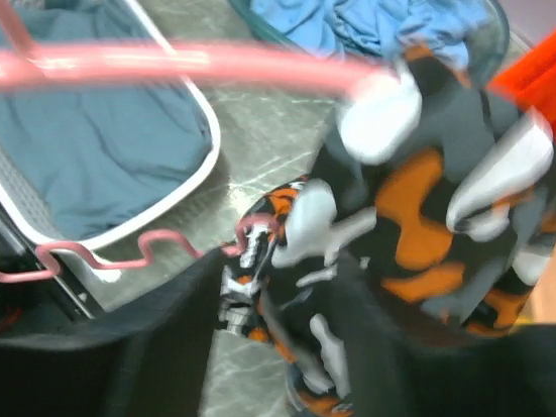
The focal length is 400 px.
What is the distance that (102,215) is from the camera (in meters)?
0.466

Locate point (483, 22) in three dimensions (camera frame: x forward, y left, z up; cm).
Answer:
(51.6, -27.6, 24.9)

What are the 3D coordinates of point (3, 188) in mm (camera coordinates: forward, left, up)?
(429, 293, 22)

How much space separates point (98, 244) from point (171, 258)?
0.105 meters

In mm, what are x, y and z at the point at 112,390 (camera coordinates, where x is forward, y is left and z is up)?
(60, 25, -28)

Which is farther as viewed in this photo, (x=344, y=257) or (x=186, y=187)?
(x=186, y=187)

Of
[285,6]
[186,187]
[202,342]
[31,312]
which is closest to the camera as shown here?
[202,342]

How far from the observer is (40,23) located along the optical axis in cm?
51.6

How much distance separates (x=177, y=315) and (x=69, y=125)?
48.4 centimetres

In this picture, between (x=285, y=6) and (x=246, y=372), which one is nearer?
(x=246, y=372)

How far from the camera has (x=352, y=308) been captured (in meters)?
0.101

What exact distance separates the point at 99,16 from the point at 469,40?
50.1 centimetres

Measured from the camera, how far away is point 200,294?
11.1 centimetres

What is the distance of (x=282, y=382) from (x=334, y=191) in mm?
413

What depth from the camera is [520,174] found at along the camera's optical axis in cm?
13.0

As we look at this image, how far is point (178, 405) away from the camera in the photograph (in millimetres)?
92

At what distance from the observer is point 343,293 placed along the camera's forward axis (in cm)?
12.0

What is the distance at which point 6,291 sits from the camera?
1.544ft

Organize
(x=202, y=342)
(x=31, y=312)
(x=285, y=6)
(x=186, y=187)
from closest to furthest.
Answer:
(x=202, y=342) < (x=186, y=187) < (x=31, y=312) < (x=285, y=6)

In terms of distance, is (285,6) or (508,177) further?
(285,6)

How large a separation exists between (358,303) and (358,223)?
0.169 feet

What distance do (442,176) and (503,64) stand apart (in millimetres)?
506

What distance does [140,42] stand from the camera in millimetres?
485
